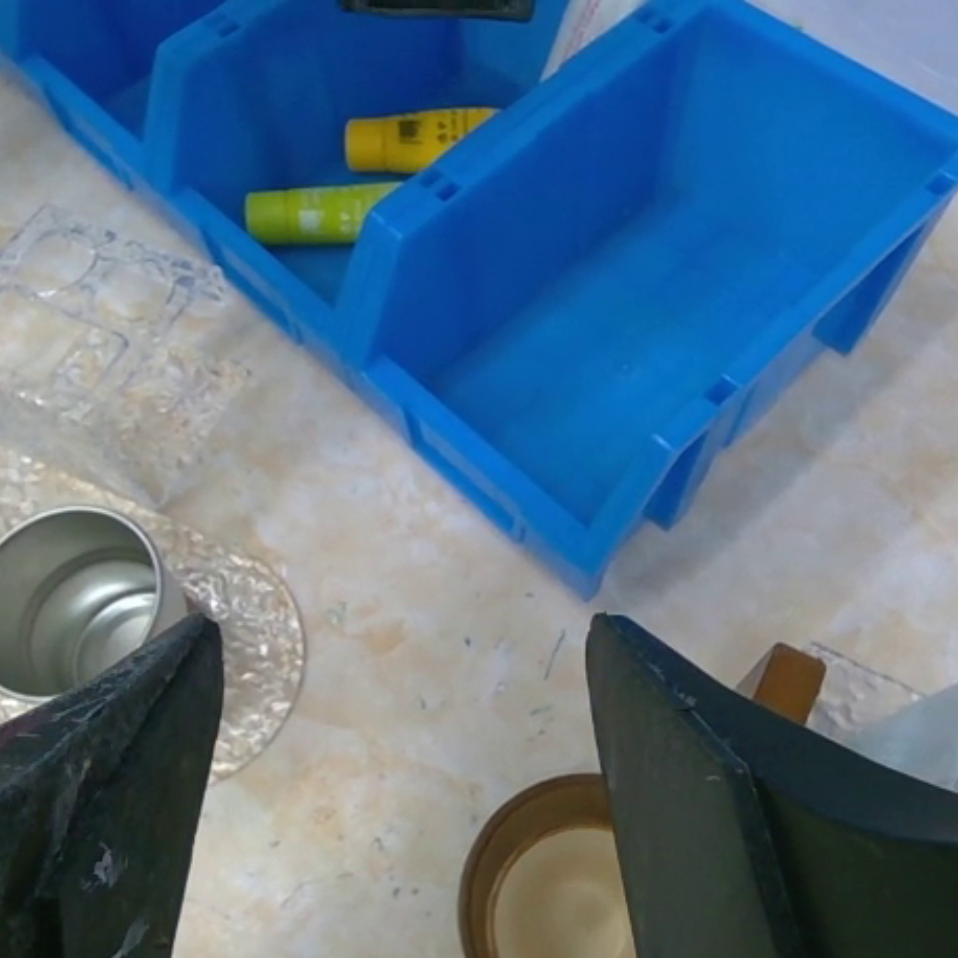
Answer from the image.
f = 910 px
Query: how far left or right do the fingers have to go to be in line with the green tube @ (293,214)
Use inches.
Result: It's 2.8 inches to the left.
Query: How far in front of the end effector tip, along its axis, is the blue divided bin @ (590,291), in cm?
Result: I'd say 31.6 centimetres.
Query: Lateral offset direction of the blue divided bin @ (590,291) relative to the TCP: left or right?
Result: right
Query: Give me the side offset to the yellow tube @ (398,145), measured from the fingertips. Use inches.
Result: It's 0.6 inches to the left.
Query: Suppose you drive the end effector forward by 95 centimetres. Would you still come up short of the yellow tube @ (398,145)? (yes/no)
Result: no
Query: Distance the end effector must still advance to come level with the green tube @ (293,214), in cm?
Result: The green tube @ (293,214): 35.3 centimetres.
